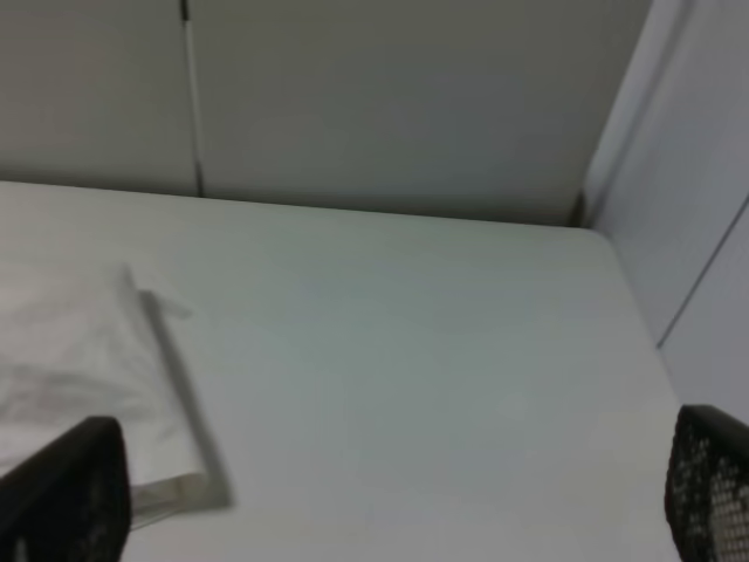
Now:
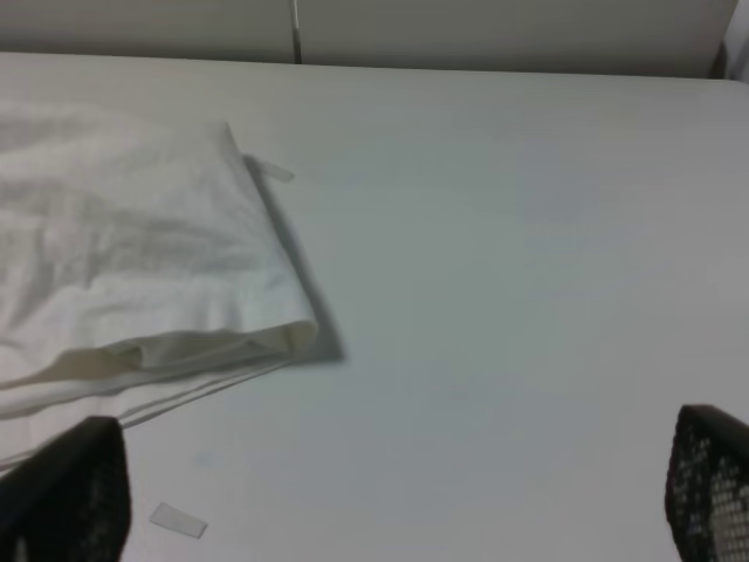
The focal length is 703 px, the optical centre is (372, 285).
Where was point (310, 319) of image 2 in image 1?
[201, 469]
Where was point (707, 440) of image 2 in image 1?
on the gripper
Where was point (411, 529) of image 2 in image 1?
out of view
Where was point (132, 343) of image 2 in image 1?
hidden
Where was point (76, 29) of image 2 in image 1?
out of view
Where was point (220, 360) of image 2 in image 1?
hidden
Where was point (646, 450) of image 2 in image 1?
out of view
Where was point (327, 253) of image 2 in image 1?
[218, 395]
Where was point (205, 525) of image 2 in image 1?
out of view
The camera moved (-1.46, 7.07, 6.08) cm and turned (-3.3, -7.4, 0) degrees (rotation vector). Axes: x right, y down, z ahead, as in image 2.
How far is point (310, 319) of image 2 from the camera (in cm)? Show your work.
In image 1: (201, 469)
Lens distortion: small
With the camera's turn undone = (201, 469) rotated by (3.3, 7.4, 0) degrees = (296, 423)
Shift in y = 423 - 319 = 104 px
Pixels from centre = 423 - 285 = 138 px
Depth = (focal length · move down - pixels from centre · move ahead) / shift = (703 · 7.07 - 138 · 6.08) / 104 = (4970.21 - 839.04) / 104 = 4131.17 / 104 = 39.7 cm
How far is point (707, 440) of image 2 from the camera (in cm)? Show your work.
In image 1: it moves with the camera, so can't triangulate
Depth by eye ≈ 10.7 cm
